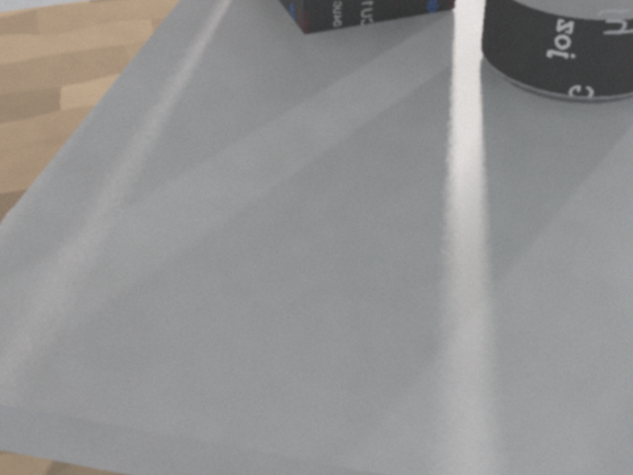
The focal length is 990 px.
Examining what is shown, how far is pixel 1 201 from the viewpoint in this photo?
759 millimetres

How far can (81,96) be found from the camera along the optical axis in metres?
0.881

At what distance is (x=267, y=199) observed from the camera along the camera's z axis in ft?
0.944

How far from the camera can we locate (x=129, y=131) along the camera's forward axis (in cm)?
31.7

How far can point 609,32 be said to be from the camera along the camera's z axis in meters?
0.308

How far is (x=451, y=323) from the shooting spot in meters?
0.246
